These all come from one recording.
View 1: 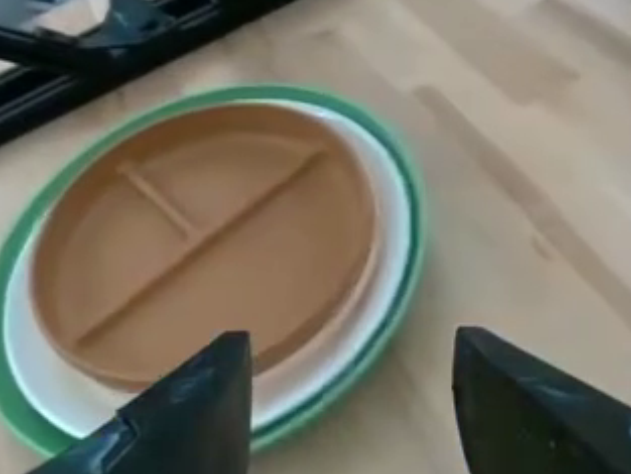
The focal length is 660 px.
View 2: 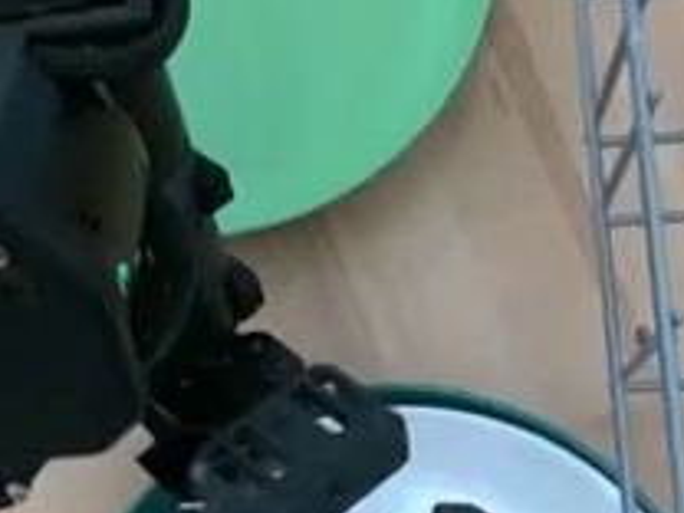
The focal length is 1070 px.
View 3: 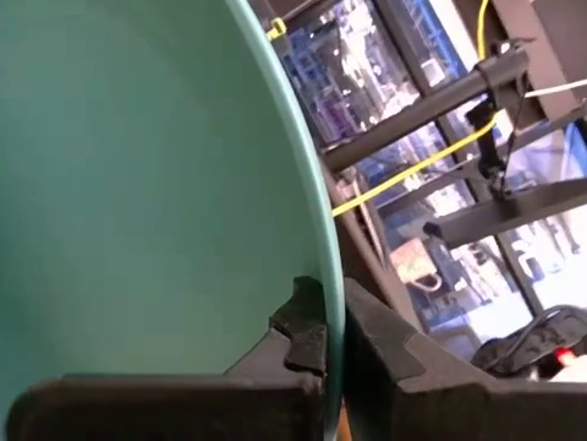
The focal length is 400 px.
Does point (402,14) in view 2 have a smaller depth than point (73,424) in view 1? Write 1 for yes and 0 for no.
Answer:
0
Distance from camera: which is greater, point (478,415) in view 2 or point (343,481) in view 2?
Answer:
point (478,415) in view 2
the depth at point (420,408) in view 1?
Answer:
about 12 inches
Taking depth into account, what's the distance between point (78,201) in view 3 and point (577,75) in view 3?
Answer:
about 127 inches
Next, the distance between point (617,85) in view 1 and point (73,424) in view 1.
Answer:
about 14 inches
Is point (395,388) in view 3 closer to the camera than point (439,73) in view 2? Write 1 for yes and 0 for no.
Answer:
1
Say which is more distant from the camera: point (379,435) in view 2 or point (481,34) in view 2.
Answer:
point (481,34) in view 2
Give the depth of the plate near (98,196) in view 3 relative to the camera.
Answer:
about 6 inches
